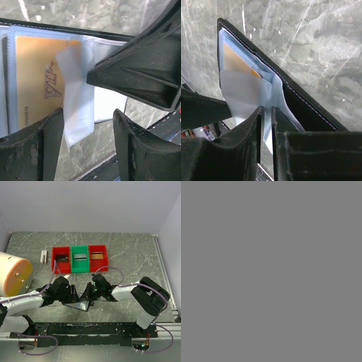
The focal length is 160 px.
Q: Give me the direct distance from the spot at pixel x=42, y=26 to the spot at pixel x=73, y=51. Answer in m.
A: 0.033
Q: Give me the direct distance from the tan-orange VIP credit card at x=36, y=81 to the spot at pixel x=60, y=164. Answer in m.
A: 0.110
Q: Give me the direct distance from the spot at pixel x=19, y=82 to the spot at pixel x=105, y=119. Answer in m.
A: 0.113
